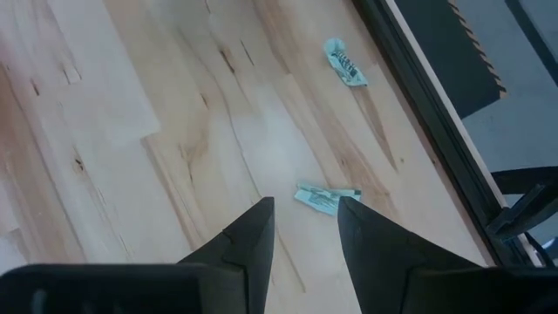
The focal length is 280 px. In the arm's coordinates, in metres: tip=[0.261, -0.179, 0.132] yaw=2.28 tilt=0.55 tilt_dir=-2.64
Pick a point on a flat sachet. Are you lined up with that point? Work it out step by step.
Flat sachet: at (324, 198)
Going straight down, the gripper lands at: (270, 207)
Gap right in the picture ≈ 0.047 m
Gap up in the picture ≈ 0.009 m
Picture right, in the arm's axes = (cos(yaw), sin(yaw)) = (cos(2.28), sin(2.28)) = (-0.651, 0.759)
Picture up, in the arm's axes = (-sin(yaw), cos(yaw)) = (-0.759, -0.651)
Move = gap right × picture right + gap up × picture up = 0.047 × (-0.651, 0.759) + 0.009 × (-0.759, -0.651) = (-0.037, 0.030) m
Target = tip + move = (0.261, -0.179) + (-0.037, 0.030) = (0.224, -0.149) m
Distance to move = √((-0.037)² + 0.030²) = 0.048 m
Lined up (within 0.02 m)? 0.048 ≥ 0.02, so no
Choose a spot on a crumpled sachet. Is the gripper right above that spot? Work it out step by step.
Crumpled sachet: at (344, 64)
Going straight down, the gripper lands at: (270, 207)
Gap right in the picture ≈ 0.069 m
Gap up in the picture ≈ 0.136 m
Picture right, in the arm's axes = (cos(yaw), sin(yaw)) = (cos(2.28), sin(2.28)) = (-0.651, 0.759)
Picture up, in the arm's axes = (-sin(yaw), cos(yaw)) = (-0.759, -0.651)
Move = gap right × picture right + gap up × picture up = 0.069 × (-0.651, 0.759) + 0.136 × (-0.759, -0.651) = (-0.148, -0.036) m
Target = tip + move = (0.261, -0.179) + (-0.148, -0.036) = (0.113, -0.215) m
Distance to move = √((-0.148)² + (-0.036)²) = 0.152 m
Lined up (within 0.02 m)? 0.152 ≥ 0.02, so no
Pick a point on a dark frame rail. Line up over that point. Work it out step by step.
Dark frame rail: at (437, 113)
Going straight down, the gripper lands at: (270, 207)
Gap right in the picture ≈ 0.155 m
Gap up in the picture ≈ 0.087 m
Picture right, in the arm's axes = (cos(yaw), sin(yaw)) = (cos(2.28), sin(2.28)) = (-0.651, 0.759)
Picture up, in the arm's axes = (-sin(yaw), cos(yaw)) = (-0.759, -0.651)
Move = gap right × picture right + gap up × picture up = 0.155 × (-0.651, 0.759) + 0.087 × (-0.759, -0.651) = (-0.167, 0.061) m
Target = tip + move = (0.261, -0.179) + (-0.167, 0.061) = (0.094, -0.118) m
Distance to move = √((-0.167)² + 0.061²) = 0.178 m
Already lined up (within 0.02 m)? 0.178 ≥ 0.02, so no
